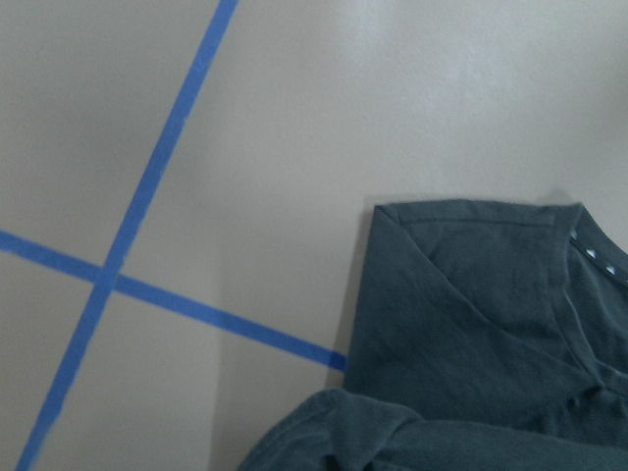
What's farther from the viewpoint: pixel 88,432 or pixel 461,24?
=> Pixel 461,24.
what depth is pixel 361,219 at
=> 11.6 inches.
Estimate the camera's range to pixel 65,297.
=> 9.8 inches.
